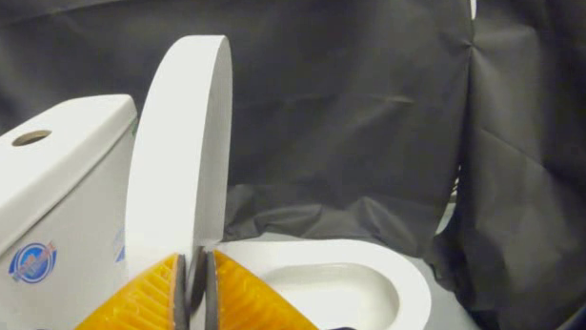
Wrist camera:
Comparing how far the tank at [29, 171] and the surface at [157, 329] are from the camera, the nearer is the surface at [157, 329].
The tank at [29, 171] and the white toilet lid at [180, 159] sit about one hundred sixty-nine millimetres from each other.
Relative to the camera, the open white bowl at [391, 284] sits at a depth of five hundred twenty-three millimetres.
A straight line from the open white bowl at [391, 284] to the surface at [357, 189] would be six hundred seventy-two millimetres long.
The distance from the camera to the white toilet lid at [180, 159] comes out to one hundred thirty-four millimetres.
